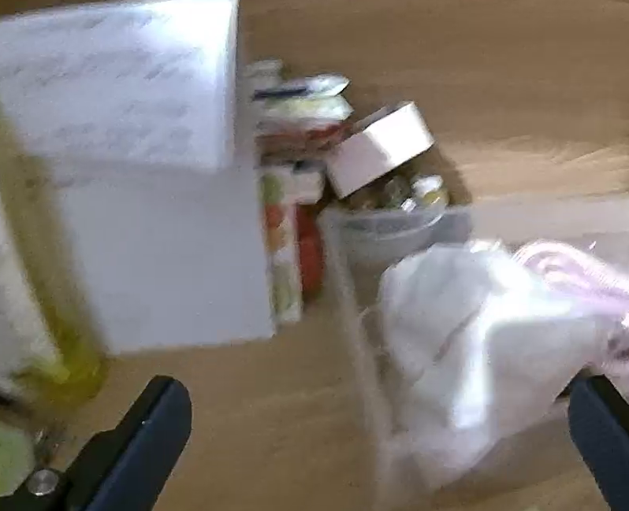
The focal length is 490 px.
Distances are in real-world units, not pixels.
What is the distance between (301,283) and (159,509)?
0.170 m

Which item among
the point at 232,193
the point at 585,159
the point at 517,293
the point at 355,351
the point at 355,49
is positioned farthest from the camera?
the point at 585,159

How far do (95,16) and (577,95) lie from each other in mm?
409

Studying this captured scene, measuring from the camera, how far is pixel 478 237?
308mm

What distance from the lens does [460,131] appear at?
1.301 feet

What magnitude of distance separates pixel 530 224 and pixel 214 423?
24.0cm

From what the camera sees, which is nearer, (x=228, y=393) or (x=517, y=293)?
(x=517, y=293)

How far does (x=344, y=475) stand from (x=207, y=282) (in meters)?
0.136

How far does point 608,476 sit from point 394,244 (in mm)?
234

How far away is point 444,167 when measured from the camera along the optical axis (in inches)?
16.30

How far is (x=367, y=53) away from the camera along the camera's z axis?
1.141 feet

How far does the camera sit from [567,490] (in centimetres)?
20.7

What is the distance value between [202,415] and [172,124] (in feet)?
0.539

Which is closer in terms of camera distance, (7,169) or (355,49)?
(7,169)

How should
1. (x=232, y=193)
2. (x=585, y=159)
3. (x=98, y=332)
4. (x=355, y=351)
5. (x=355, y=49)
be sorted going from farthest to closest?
(x=585, y=159) → (x=355, y=49) → (x=98, y=332) → (x=232, y=193) → (x=355, y=351)

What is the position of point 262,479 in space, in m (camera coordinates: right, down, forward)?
(-0.029, 0.115, 0.230)

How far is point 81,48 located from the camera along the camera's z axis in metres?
0.170

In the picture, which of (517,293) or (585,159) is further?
(585,159)

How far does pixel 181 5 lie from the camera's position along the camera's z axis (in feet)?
0.522

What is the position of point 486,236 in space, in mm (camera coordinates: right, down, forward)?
(115, -13, 309)

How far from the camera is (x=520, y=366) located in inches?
6.37

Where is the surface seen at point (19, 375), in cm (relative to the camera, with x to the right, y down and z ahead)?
(-19.2, 7.6, 26.4)

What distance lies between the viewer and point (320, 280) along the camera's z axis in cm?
33.1
